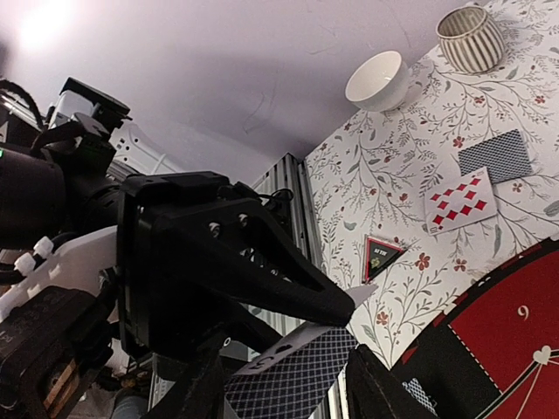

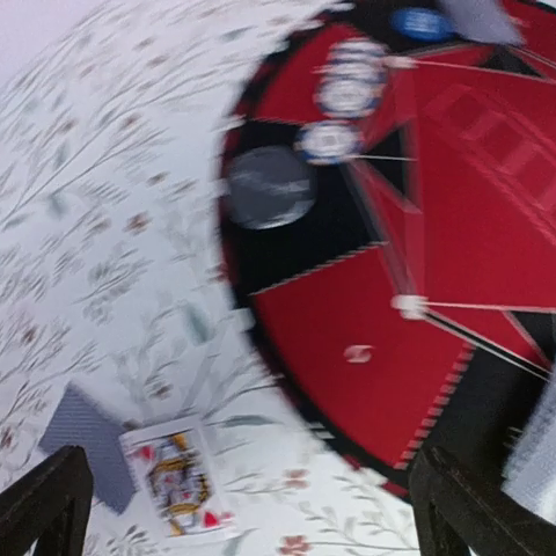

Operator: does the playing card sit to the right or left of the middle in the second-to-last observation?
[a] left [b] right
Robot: b
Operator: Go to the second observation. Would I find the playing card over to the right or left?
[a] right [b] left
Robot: b
